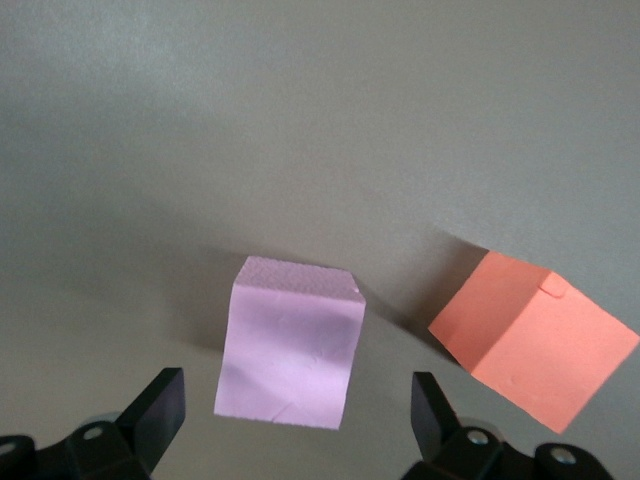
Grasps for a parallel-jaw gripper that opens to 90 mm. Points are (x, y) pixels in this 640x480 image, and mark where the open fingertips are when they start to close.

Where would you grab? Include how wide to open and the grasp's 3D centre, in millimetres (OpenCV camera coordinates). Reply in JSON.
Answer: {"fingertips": [[211, 321], [364, 343]], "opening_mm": 80, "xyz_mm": [-18, 46, 202]}

